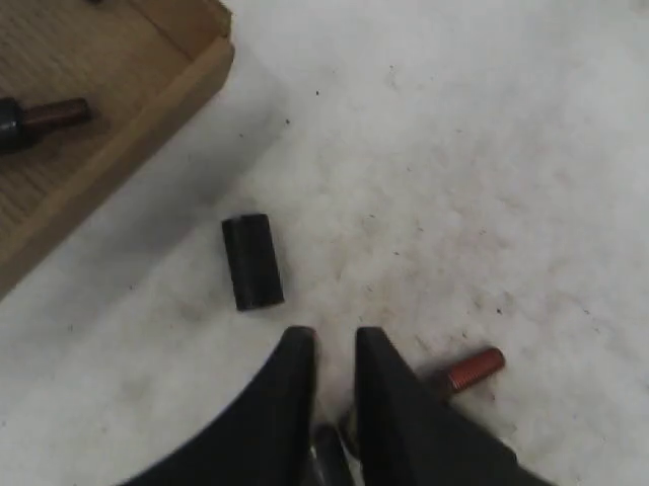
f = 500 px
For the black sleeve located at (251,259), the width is 2 cm.
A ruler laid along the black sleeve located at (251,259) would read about 4 cm.
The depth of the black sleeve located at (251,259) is 20 cm.
